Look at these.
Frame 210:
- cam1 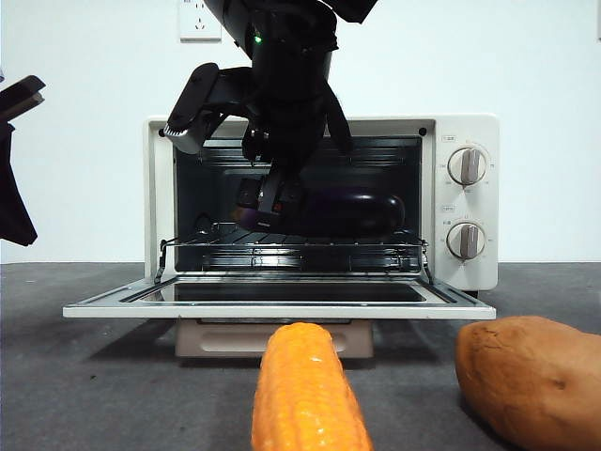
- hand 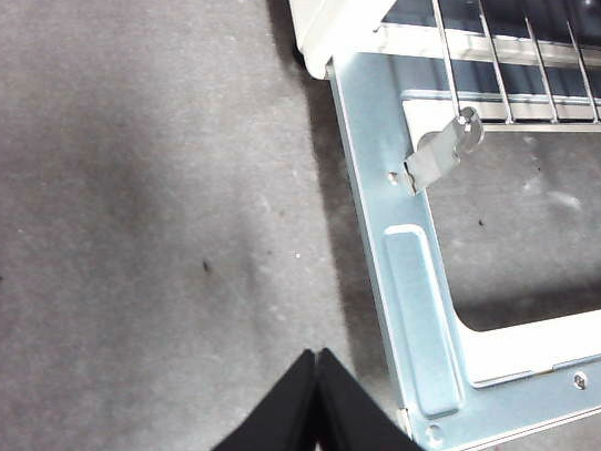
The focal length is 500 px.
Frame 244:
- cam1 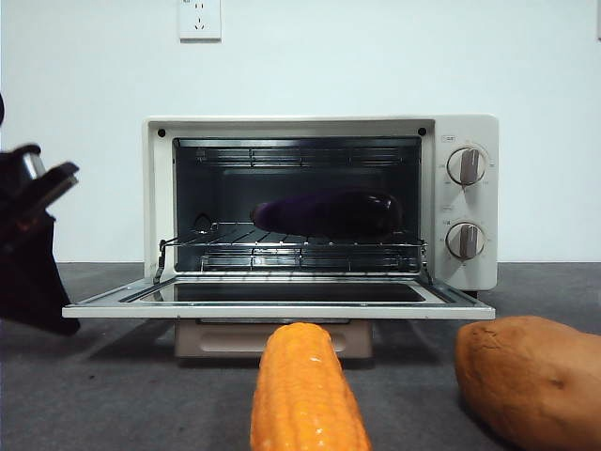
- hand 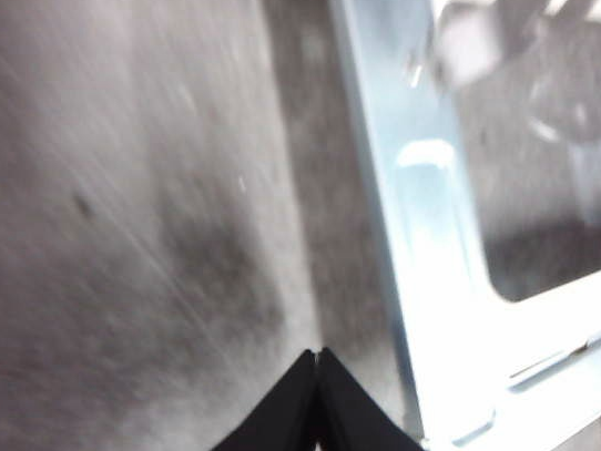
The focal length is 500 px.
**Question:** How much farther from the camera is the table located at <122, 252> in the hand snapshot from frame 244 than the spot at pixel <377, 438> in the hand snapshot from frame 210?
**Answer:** 0.048 m

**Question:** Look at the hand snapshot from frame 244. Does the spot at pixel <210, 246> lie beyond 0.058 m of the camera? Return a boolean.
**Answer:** true

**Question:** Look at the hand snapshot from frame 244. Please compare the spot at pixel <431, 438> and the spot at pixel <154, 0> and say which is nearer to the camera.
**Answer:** the spot at pixel <431, 438>

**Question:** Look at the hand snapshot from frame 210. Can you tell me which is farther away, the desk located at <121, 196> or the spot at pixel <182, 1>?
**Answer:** the spot at pixel <182, 1>

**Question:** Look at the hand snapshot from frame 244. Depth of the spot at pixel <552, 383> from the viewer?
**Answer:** 0.138 m

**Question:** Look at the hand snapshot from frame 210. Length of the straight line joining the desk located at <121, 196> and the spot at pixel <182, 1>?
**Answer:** 0.103 m

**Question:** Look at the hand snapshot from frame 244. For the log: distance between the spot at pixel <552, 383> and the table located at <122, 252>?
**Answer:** 0.121 m

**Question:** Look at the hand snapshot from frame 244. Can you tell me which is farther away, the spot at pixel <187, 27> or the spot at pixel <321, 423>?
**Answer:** the spot at pixel <187, 27>

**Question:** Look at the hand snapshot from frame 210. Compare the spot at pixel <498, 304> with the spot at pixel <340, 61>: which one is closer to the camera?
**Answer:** the spot at pixel <340, 61>

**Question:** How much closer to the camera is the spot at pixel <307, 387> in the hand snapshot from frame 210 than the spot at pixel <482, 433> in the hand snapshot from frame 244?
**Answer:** 0.021 m

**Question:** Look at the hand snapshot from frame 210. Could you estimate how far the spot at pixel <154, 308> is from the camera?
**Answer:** 0.199 m

